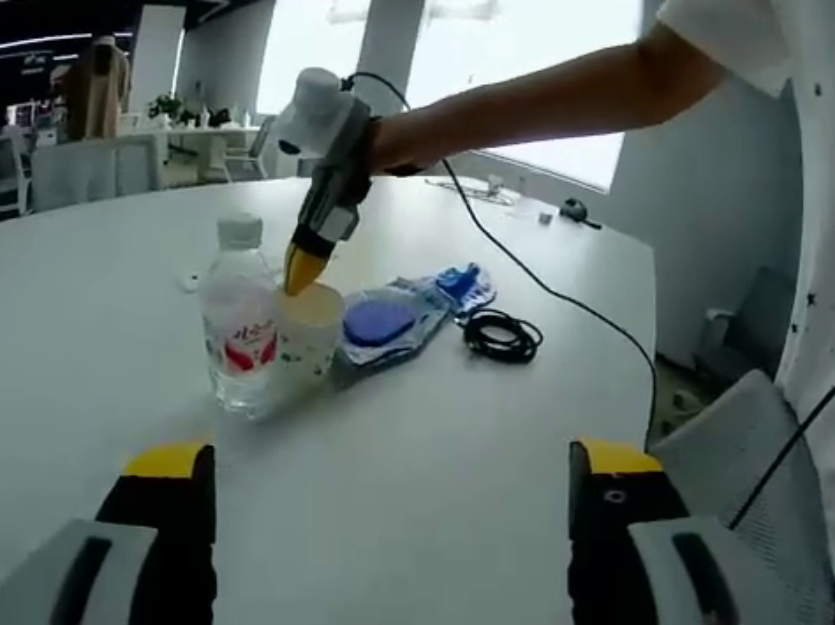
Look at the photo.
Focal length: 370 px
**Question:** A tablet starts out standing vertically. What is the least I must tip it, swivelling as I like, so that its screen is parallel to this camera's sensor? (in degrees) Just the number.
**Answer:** 28

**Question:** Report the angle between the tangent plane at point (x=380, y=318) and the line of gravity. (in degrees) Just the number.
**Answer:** 88

